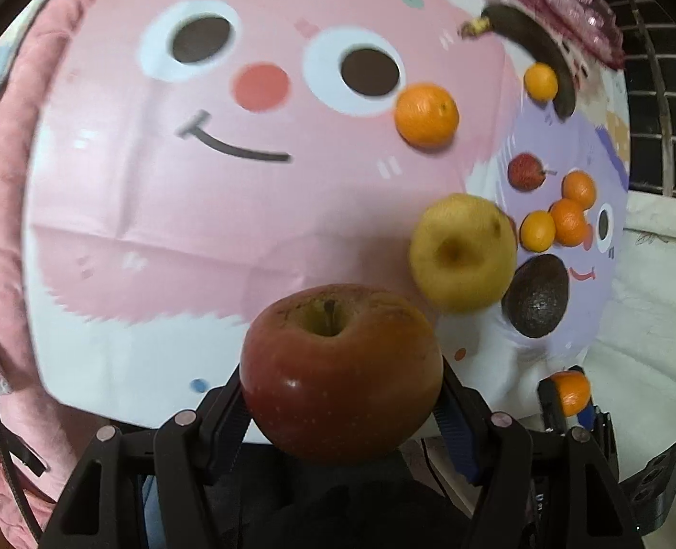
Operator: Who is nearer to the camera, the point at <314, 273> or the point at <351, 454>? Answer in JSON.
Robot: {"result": "point at <351, 454>"}
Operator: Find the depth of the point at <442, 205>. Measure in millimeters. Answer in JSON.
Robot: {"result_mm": 168}
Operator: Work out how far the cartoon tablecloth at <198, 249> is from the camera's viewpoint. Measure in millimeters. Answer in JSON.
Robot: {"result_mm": 159}
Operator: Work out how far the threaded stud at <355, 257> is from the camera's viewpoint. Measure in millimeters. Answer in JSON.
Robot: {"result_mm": null}
